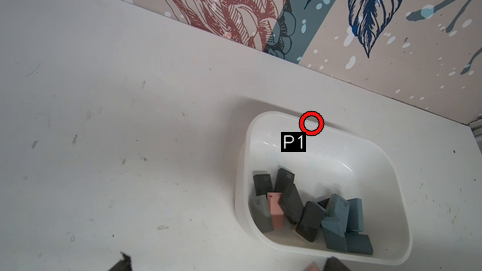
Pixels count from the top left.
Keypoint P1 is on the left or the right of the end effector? right
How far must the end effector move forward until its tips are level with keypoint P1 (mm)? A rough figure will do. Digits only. 211
